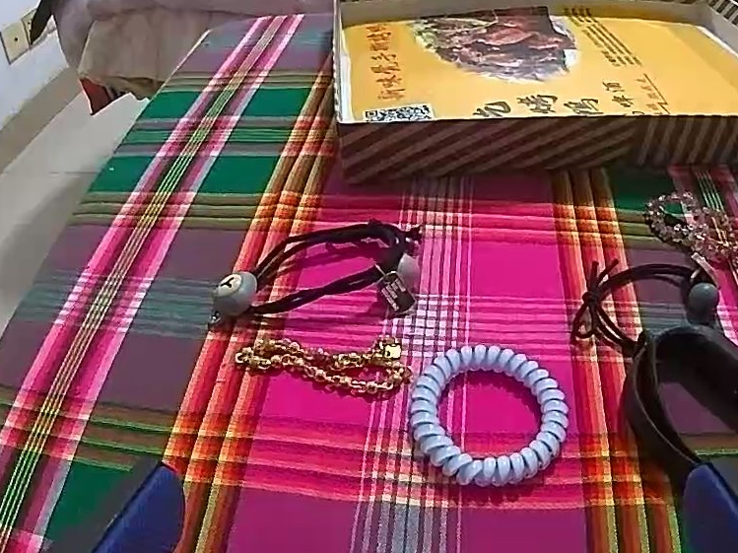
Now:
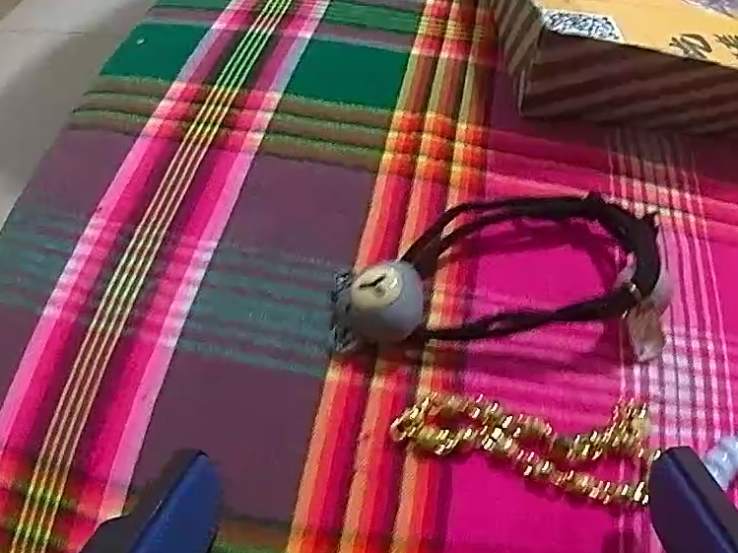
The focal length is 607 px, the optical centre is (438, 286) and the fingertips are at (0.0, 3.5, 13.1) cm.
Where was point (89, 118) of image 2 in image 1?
[77, 219]
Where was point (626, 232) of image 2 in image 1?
[388, 239]
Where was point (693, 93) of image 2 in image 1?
[459, 145]
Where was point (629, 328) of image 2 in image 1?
[385, 295]
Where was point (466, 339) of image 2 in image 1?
[283, 311]
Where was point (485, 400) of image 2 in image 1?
[292, 341]
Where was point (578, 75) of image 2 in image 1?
[368, 150]
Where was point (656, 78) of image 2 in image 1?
[424, 141]
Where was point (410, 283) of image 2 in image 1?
[247, 281]
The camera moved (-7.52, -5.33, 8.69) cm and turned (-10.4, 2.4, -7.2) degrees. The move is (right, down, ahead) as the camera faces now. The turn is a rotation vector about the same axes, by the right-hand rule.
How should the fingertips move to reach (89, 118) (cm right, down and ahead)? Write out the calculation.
Match in image 1: (77, 219)
Lens distortion: significant, but it mostly cancels in the depth
Without the rotation = (77, 219) rotated by (10.4, -2.4, 7.2) degrees = (43, 50)
Disparity in y = 50 - 118 = -68 px
Pixels from centre = 50 - 286 = -236 px
Depth = (focal length · move down - pixels from centre · move ahead) / disparity = (607 · (-5.33) - (-236) · 8.69) / (-68) = (-3235.31 - (-2050.84)) / (-68) = -1184.47 / (-68) = 17.4 cm
Right of the camera ≈ -11.7 cm
Down from the camera ≈ -5.7 cm
From the fingertips = (right, down, depth) - fingertips = (-11.7, -5.7, 17.4) - (0.0, 3.5, 13.1) = (-11.7, -9.2, 4.3) cm
Between the fingers? no
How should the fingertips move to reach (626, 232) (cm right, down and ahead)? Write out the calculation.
Match in image 1: (388, 239)
Lens distortion: small
Without the rotation = (388, 239) rotated by (10.4, -2.4, 7.2) degrees = (374, 117)
Disparity in x = 374 - 626 = -252 px
Pixels from centre = 374 - 438 = -64 px
Depth = (focal length · move right - pixels from centre · move ahead) / disparity = (607 · (-7.52) - (-64) · 8.69) / (-252) = (-4564.64 - (-556.16)) / (-252) = -4008.48 / (-252) = 15.9 cm
Right of the camera ≈ 5.1 cm
Down from the camera ≈ -1.5 cm
From the fingertips = (right, down, depth) - fingertips = (5.1, -1.5, 15.9) - (0.0, 3.5, 13.1) = (5.1, -5.0, 2.8) cm
Between the fingers? no
